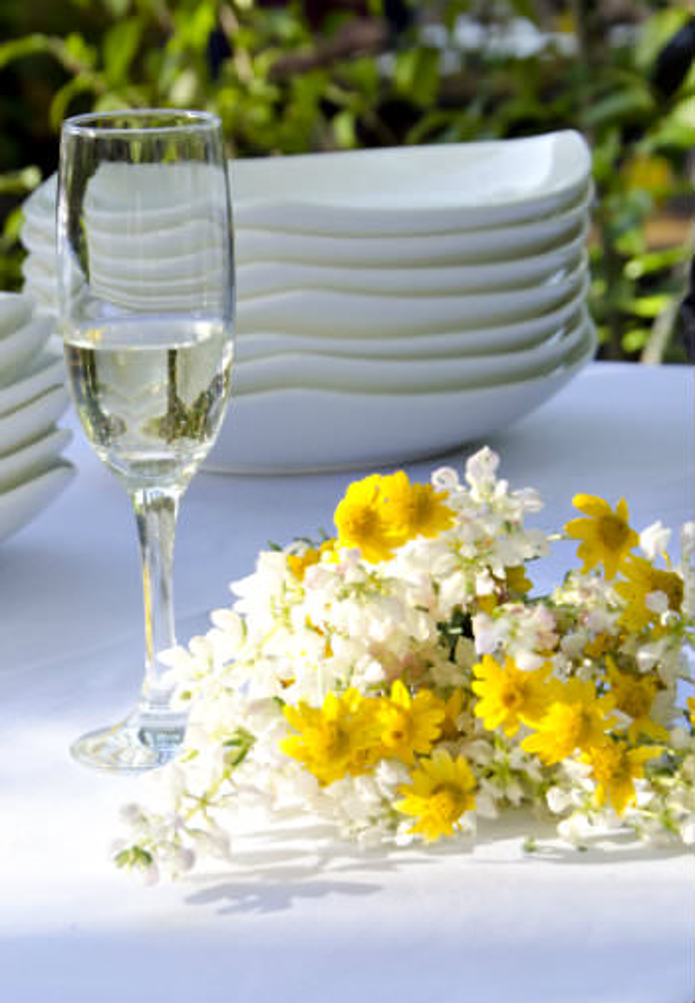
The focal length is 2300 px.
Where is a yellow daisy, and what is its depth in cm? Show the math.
Position in the image: (334, 735)
Edges: (280, 741), (376, 733)
Apparent size = √((376 − 280)² + (741 − 733)²) = 96 px
Actual size ≈ 2.8 cm
Distance = focal length × actual size / apparent size = 2300 × 2.8 / 96 = 67.1 cm
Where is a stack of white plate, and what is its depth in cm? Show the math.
Position in the image: (372, 294)
Edges: (38, 298), (586, 286)
Apparent size = √((586 − 38)² + (298 − 286)²) = 548 px
Actual size ≈ 24.6 cm
Distance = focal length × actual size / apparent size = 2300 × 24.6 / 548 = 103.2 cm
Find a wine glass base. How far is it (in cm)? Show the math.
Position in the image: (132, 745)
Edges: (72, 755), (183, 735)
Apparent size = √((183 − 72)² + (755 − 735)²) = 113 px
Actual size ≈ 3.7 cm
Distance = focal length × actual size / apparent size = 2300 × 3.7 / 113 = 75.3 cm
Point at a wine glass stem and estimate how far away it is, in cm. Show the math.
Position in the image: (157, 588)
Edges: (153, 487), (157, 714)
Apparent size = √((157 − 153)² + (714 − 487)²) = 227 px
Actual size ≈ 7.7 cm
Distance = focal length × actual size / apparent size = 2300 × 7.7 / 227 = 78.0 cm
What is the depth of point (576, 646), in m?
0.701
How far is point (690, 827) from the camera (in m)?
0.671
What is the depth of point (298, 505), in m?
1.010
